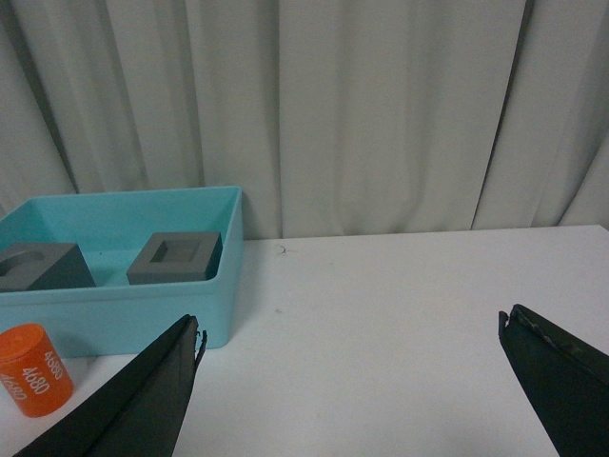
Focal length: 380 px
Prompt: If the robot collected items in top-down order as shown in the photo, which of the cylinder at (34,376) or the square-recess cube at (174,256) would be collected later? Format: JSON
Response: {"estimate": "the cylinder"}

Prompt: If you cut the photo in half but wanted to keep the square-recess cube at (174,256), which half would you throw away, left or right? Format: JSON
Response: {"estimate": "right"}

Prompt: If the gripper is at the image centre, which way, right or left, must it move in the image to get away from the cylinder at (34,376)? Format: JSON
Response: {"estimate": "right"}

Prompt: Sharing only one half of the picture, right or left, which half would mostly leave out the cylinder at (34,376)? Format: JSON
Response: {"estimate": "right"}

